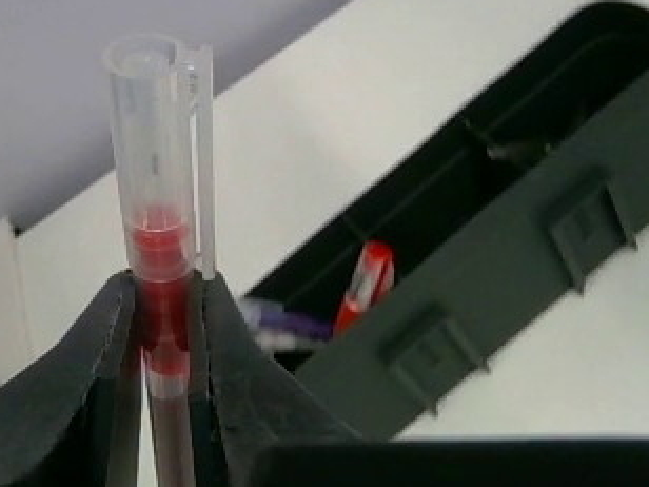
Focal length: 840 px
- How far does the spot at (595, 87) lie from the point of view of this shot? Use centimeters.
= 40.6
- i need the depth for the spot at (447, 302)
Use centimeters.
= 37.7
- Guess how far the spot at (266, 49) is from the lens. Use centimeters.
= 64.4
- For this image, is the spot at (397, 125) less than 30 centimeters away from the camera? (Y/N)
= N
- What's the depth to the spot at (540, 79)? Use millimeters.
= 396
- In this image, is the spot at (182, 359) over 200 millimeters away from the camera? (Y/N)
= N
